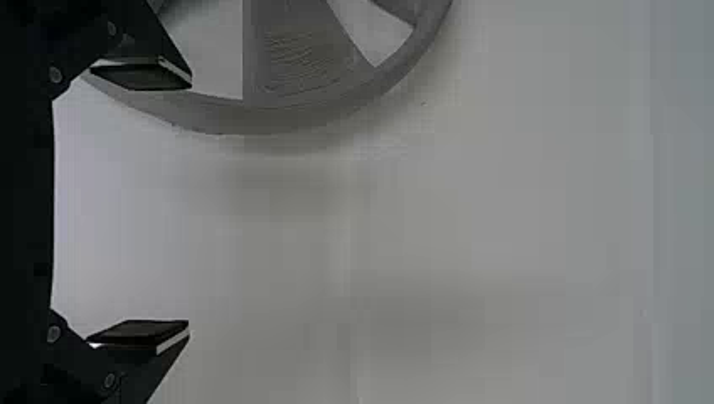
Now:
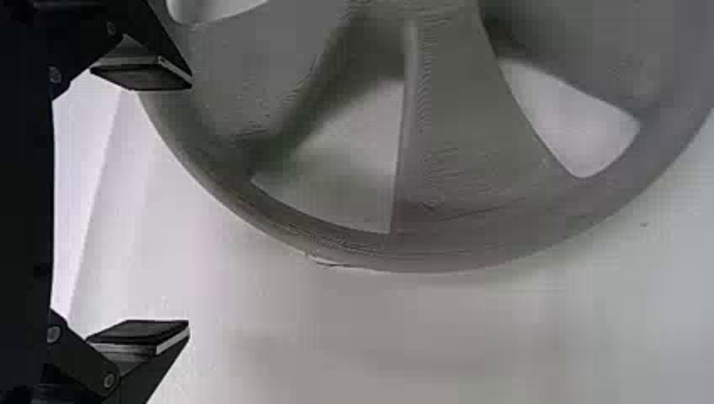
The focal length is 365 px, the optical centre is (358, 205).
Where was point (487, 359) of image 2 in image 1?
[326, 199]
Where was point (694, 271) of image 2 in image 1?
[450, 130]
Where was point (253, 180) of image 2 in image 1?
hidden
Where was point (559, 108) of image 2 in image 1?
[365, 19]
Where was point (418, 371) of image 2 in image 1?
[277, 213]
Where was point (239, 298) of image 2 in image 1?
[119, 175]
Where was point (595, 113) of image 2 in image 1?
[388, 24]
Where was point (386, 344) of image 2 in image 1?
[251, 197]
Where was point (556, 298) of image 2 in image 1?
[369, 153]
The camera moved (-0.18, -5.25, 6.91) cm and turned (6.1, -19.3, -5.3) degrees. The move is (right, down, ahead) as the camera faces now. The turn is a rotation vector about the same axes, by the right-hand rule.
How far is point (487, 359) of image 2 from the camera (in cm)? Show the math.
Same point in image 1: (326, 199)
Lens distortion: small
Without the rotation = (326, 199) rotated by (-6.1, 19.3, 5.3) degrees = (450, 241)
Disparity in y = 241 - 359 = -118 px
Pixels from centre = 241 - 205 = 36 px
Depth = (focal length · move down - pixels from centre · move ahead) / disparity = (365 · (-5.25) - 36 · 6.91) / (-118) = (-1916.25 - 248.76) / (-118) = -2165.01 / (-118) = 18.3 cm
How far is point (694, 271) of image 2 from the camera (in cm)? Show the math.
Same point in image 1: (450, 130)
Lens distortion: small
Without the rotation = (450, 130) rotated by (-6.1, 19.3, 5.3) degrees = (602, 178)
Disparity in y = 178 - 271 = -93 px
Pixels from centre = 178 - 205 = -27 px
Depth = (focal length · move down - pixels from centre · move ahead) / disparity = (365 · (-5.25) - (-27) · 6.91) / (-93) = (-1916.25 - (-186.57)) / (-93) = -1729.68 / (-93) = 18.6 cm
